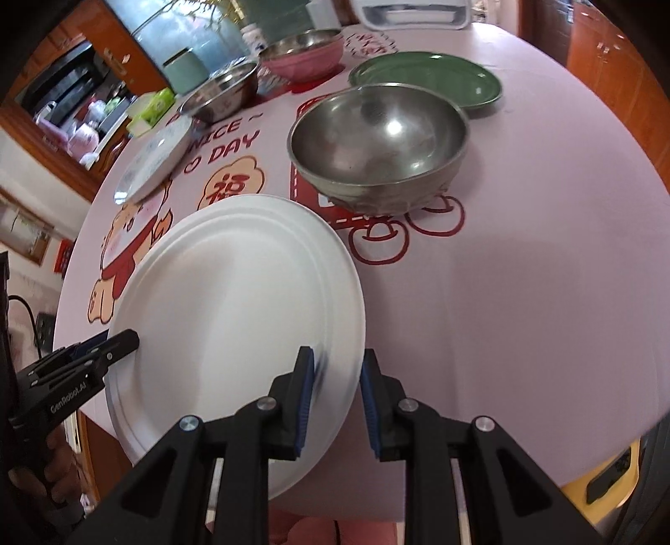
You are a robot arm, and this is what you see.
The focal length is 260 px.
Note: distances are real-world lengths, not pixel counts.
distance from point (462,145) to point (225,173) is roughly 0.23 m
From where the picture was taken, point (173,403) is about 0.15 m away.
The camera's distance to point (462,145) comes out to 0.11 m.
